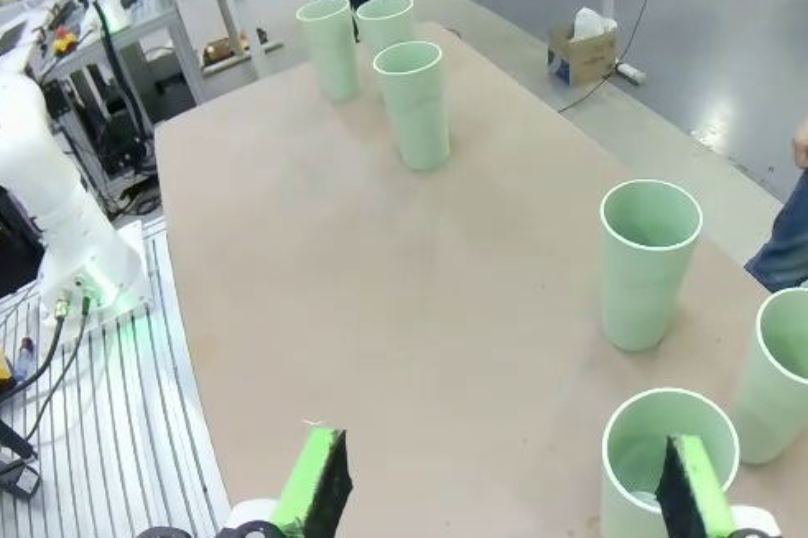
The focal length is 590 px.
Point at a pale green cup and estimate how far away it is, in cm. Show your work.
Pixel: (650, 217)
Edge pixels: (603, 265), (688, 265)
Apparent size = 688 - 603 = 85 px
Real size: about 7.5 cm
Distance from the camera = focal length * real size / apparent size = 590 * 7.5 / 85 = 52.1 cm
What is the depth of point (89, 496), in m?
0.666
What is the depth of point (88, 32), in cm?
193.0
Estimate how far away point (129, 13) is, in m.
2.113
